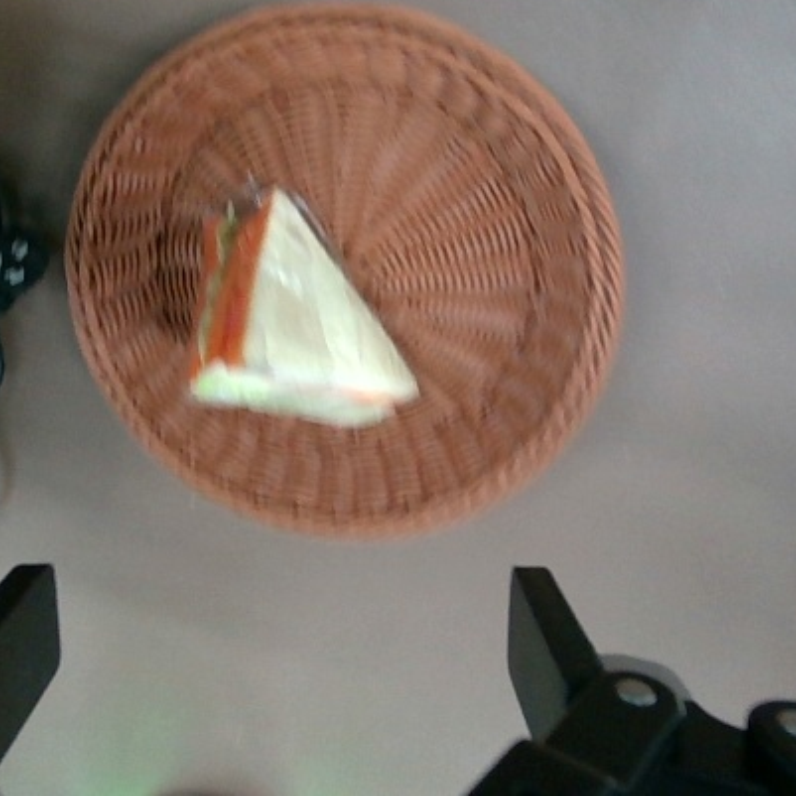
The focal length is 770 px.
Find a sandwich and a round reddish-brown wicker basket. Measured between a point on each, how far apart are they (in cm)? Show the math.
Sandwich: pixel (296, 320), depth ≈ 37.3 cm
Round reddish-brown wicker basket: pixel (501, 201), depth ≈ 41.7 cm
Gap in the image plane ≈ 12.6 cm
Depth gap = 41.7 − 37.3 = 4.4 cm
Distance = √(gap in the image plane² + depth gap²) = √(12.6² + 4.4²) = 13.3 cm
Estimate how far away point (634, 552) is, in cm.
49.7
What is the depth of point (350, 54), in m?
0.375
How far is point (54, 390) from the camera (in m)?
0.503
